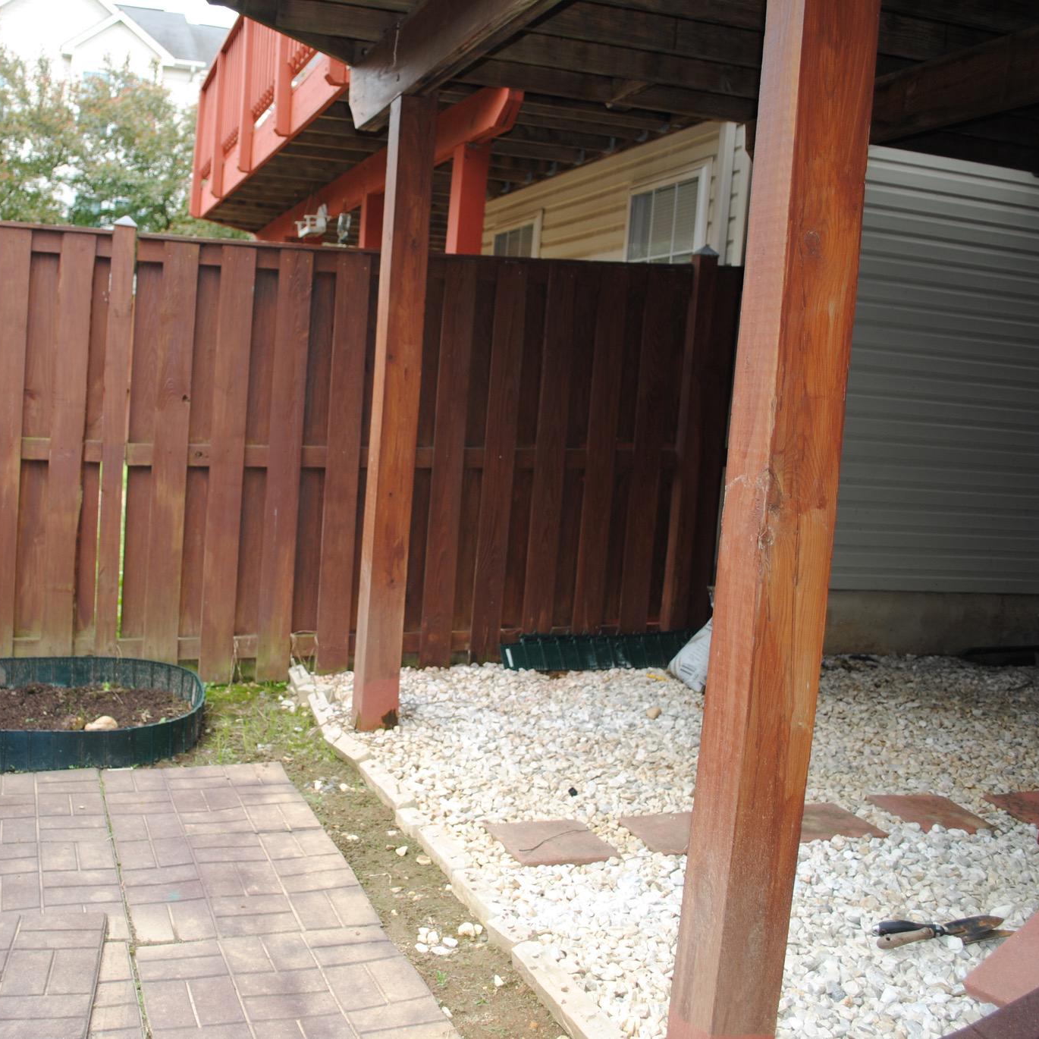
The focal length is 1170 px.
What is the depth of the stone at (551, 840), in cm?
332.3
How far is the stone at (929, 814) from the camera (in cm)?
381.1
